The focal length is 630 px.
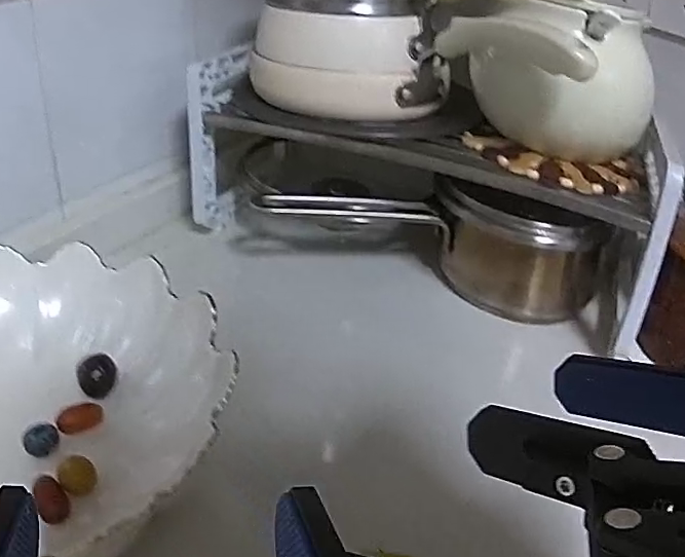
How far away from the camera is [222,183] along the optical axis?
0.587 meters

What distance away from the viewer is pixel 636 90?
442 mm

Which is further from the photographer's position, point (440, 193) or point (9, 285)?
point (440, 193)

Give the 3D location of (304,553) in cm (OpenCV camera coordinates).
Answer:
(-0.5, 4.5, 9.7)

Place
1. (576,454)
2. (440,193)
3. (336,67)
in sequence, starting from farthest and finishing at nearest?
(440,193) → (336,67) → (576,454)

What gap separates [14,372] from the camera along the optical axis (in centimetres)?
39.4

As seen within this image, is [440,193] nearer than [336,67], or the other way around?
[336,67]

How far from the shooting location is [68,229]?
0.507 meters

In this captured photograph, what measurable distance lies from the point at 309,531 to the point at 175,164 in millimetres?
565

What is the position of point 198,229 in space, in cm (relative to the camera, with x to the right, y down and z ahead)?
(-14.1, -4.9, 61.4)

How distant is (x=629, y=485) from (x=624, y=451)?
0.49 inches

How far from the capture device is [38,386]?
1.266 ft

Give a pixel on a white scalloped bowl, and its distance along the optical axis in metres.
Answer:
[0,282], 0.411 metres

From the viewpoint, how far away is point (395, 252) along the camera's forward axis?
60.8cm

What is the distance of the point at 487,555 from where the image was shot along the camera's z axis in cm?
32.6

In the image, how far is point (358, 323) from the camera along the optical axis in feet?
1.649

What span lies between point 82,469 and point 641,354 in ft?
1.467

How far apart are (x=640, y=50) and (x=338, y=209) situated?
0.946 feet
